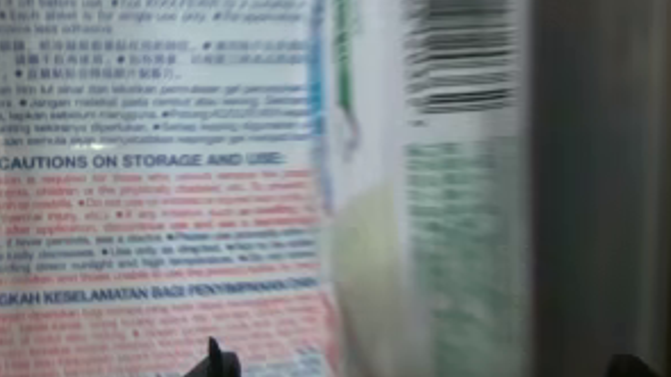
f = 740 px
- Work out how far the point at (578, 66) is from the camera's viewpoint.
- ~190mm
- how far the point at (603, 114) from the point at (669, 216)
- ~38mm
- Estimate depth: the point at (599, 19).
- ~188mm
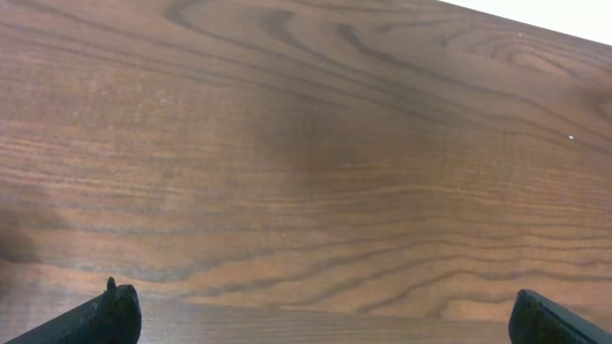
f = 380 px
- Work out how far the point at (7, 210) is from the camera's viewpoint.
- ~290mm
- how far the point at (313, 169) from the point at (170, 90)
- ~146mm
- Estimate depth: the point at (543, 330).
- ~79mm
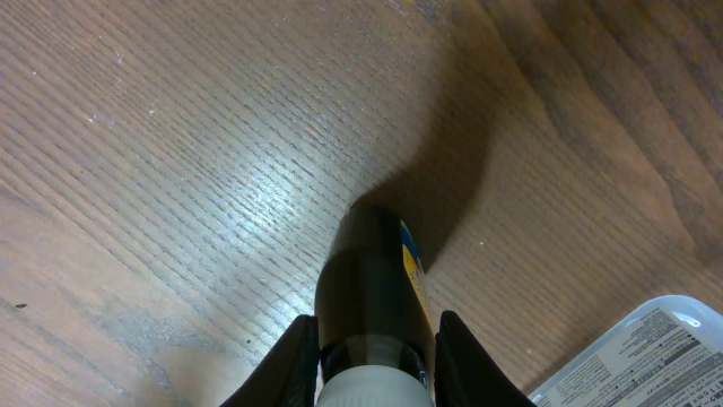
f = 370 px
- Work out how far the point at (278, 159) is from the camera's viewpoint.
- ~163mm
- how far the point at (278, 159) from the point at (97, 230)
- ~102mm
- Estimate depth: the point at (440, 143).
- ~155mm
